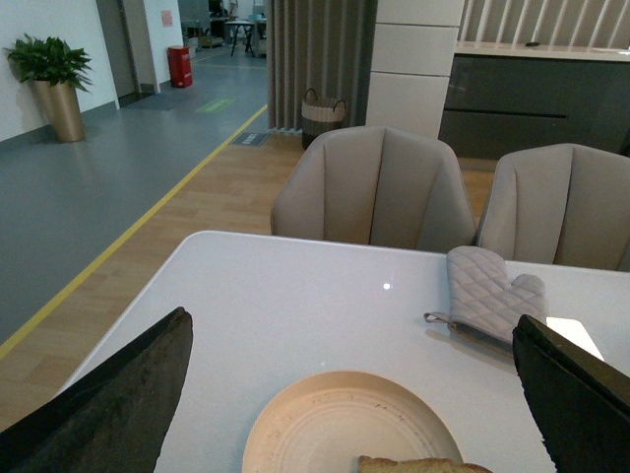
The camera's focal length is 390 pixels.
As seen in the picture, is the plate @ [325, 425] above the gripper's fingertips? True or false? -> false
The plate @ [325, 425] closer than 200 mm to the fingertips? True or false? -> false
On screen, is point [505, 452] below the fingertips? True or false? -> true
